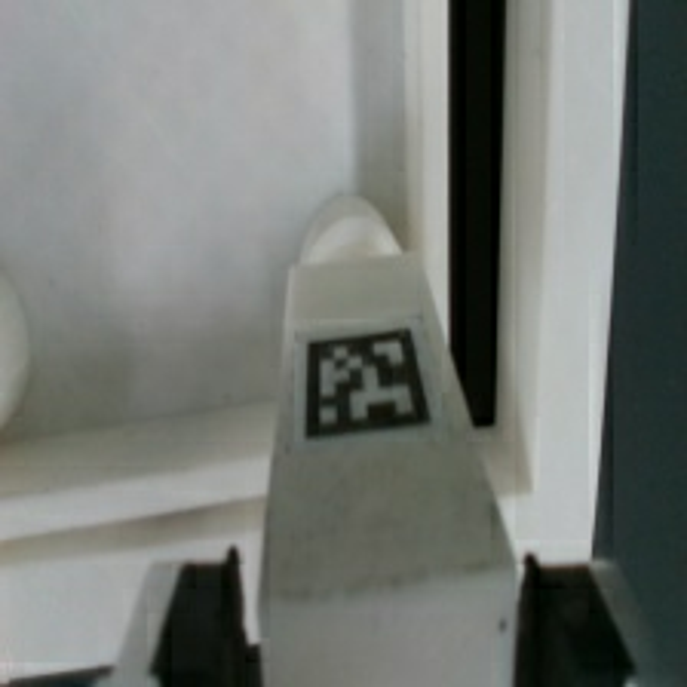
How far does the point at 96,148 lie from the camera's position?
143 mm

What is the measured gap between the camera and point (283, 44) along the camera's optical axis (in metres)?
0.143

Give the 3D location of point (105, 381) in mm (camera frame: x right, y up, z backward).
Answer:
(-76, -8, -153)

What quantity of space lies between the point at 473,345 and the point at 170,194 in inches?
3.96

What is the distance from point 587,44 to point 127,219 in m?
0.131

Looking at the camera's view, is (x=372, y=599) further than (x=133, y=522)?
No

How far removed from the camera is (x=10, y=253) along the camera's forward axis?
0.475ft

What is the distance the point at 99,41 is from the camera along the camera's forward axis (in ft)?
0.454

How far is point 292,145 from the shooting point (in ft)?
0.483

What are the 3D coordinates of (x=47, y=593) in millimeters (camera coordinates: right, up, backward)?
(-84, -40, -136)

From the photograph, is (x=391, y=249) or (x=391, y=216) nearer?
(x=391, y=249)

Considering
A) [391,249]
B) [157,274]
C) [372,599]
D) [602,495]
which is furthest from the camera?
[602,495]

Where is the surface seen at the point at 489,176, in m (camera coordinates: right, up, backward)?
(0.045, 0.029, -0.154)

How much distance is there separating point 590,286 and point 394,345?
0.073 metres

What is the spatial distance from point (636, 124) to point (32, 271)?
191 mm

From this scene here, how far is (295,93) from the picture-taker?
0.145 m

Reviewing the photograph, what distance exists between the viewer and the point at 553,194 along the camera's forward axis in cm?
12.9

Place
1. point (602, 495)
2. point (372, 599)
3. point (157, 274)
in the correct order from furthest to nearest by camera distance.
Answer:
1. point (602, 495)
2. point (157, 274)
3. point (372, 599)

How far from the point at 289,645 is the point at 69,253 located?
12.0cm

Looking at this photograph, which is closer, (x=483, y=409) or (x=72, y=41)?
(x=72, y=41)

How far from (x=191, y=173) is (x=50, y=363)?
5.6cm

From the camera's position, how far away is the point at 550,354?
0.136m

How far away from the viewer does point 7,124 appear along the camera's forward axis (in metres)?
0.139
